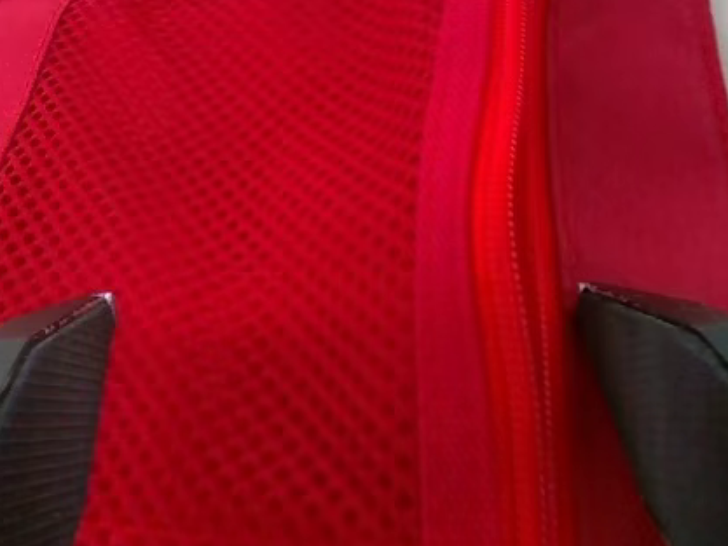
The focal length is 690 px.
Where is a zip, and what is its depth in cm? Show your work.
Pixel: (514, 245)
Edges: (477, 302), (560, 299)
Span in pixels = √((560 - 477)² + (302 - 299)²) = 83 px
Real span ≈ 1.2 cm
Distance from the camera = focal length × real span / span in pixels = 690 × 1.2 / 83 = 10.0 cm
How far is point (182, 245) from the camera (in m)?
0.123
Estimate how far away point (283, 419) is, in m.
0.100
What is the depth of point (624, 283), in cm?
10.0
